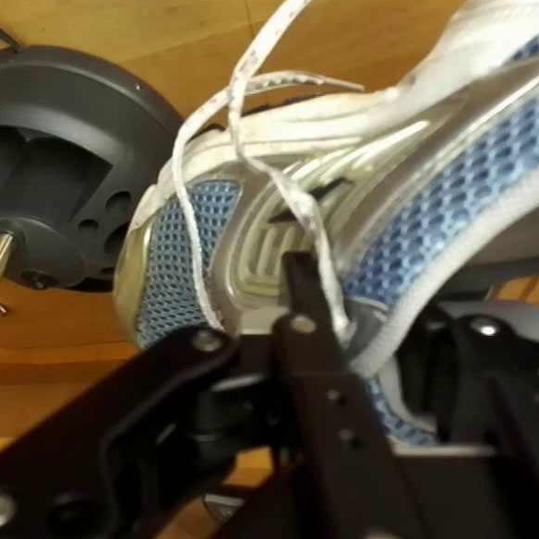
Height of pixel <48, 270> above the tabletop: 9.2 cm
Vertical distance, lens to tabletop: 30.3 cm
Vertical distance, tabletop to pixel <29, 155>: 3.6 cm
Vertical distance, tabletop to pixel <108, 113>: 3.7 cm
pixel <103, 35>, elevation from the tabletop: 0.0 cm
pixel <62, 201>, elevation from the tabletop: 6.9 cm
